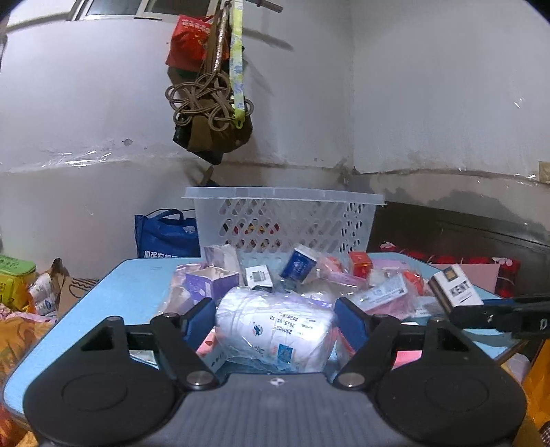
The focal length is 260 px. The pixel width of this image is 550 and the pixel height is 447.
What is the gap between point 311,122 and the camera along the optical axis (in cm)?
123.2

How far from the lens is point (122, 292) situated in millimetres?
298

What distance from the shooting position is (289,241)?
339mm

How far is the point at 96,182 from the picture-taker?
774 millimetres

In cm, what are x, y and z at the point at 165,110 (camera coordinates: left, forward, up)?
(43.1, 85.8, 52.9)

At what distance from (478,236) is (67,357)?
1.175 m

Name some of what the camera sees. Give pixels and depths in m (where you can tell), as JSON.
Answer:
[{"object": "red box", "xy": [359, 263], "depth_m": 0.295}, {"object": "white plastic-wrapped pack", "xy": [275, 335], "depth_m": 0.121}, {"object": "blue table", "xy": [131, 285], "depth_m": 0.319}, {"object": "blue box", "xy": [299, 265], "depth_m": 0.255}, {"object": "clear perforated plastic basket", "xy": [282, 220]}]

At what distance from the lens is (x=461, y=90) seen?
795mm

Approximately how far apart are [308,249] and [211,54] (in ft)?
2.780

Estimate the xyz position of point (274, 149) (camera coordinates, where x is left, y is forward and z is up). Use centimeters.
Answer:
(-0.3, 115.3, 44.2)

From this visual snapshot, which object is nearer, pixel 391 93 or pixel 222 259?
pixel 222 259

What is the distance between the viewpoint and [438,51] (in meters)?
0.830

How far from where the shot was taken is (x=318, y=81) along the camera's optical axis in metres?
1.204

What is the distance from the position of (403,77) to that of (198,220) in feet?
4.546

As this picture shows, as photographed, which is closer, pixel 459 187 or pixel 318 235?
pixel 318 235

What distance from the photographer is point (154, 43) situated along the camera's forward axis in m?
0.746

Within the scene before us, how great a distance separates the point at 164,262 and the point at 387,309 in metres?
0.378

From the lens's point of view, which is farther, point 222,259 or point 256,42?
point 256,42
